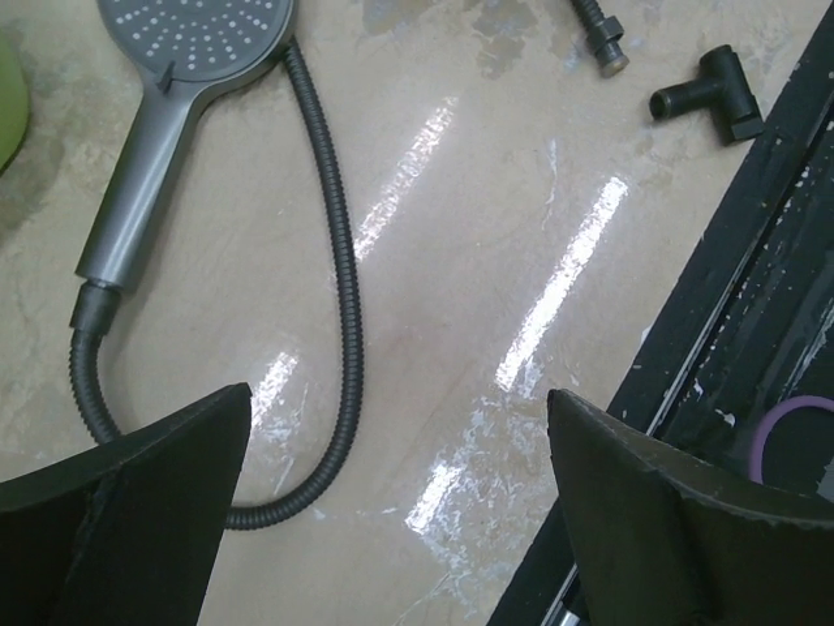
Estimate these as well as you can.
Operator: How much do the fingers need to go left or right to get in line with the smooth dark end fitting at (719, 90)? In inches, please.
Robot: right: 8.1 inches
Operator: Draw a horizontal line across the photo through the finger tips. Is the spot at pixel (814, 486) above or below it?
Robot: below
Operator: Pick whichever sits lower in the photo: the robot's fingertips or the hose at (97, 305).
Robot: the robot's fingertips
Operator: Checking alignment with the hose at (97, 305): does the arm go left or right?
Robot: left
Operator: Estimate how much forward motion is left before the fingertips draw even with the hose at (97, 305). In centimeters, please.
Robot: around 11.4 centimeters
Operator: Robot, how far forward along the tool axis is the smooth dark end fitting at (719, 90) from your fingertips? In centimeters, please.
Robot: around 25.4 centimeters
